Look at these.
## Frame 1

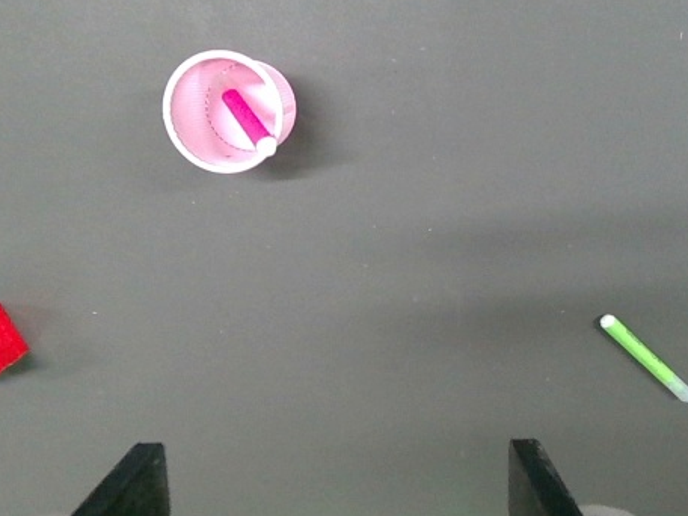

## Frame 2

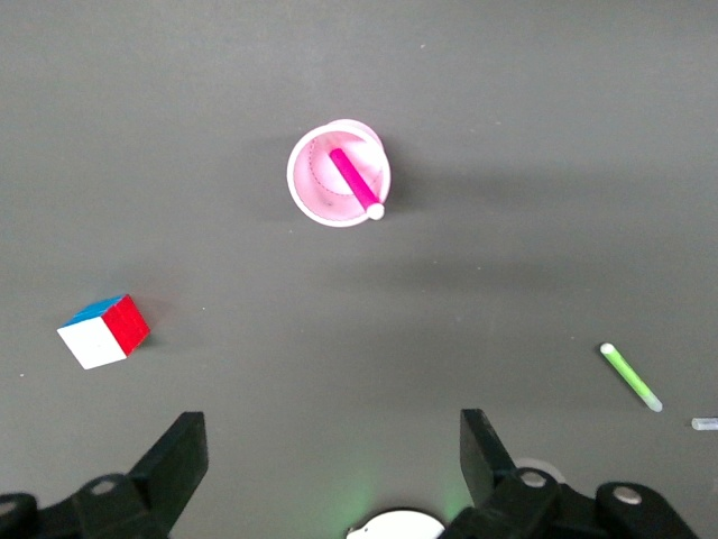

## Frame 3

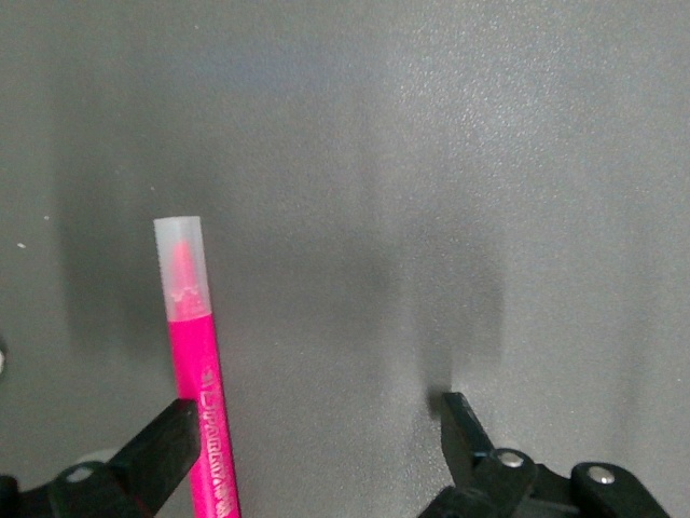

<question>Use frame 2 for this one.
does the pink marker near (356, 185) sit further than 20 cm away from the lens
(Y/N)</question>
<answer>Y</answer>
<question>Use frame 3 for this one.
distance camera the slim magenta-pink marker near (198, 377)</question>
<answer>14.7 cm</answer>
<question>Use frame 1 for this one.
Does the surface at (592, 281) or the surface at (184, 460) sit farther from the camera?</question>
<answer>the surface at (184, 460)</answer>
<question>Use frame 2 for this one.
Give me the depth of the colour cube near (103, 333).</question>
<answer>50.5 cm</answer>
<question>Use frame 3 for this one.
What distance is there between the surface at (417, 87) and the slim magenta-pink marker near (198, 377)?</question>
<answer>12.6 cm</answer>
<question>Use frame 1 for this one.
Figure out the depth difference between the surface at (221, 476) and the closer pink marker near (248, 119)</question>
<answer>17.1 cm</answer>
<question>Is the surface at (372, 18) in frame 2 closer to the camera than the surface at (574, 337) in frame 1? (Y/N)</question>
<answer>Y</answer>
